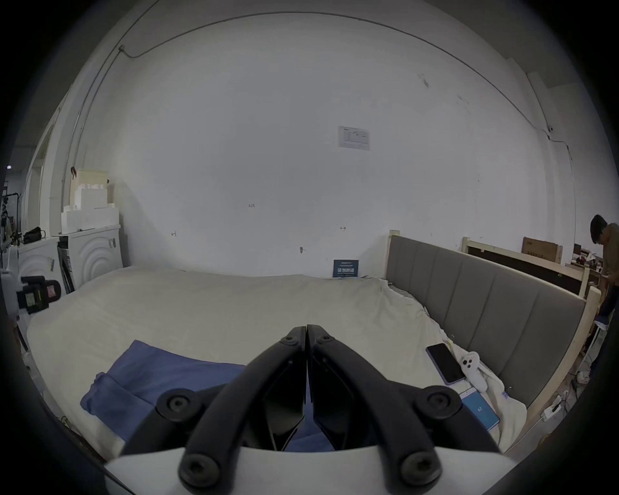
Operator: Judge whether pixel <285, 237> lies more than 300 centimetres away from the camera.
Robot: Nope.
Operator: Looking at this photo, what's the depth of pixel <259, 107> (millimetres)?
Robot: 1011 millimetres.
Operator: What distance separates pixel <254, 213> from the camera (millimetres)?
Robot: 1151 millimetres.
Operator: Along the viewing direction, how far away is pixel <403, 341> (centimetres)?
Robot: 51.1 centimetres.
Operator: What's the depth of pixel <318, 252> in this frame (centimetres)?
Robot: 121.7 centimetres.
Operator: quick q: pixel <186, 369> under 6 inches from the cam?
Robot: Nope.
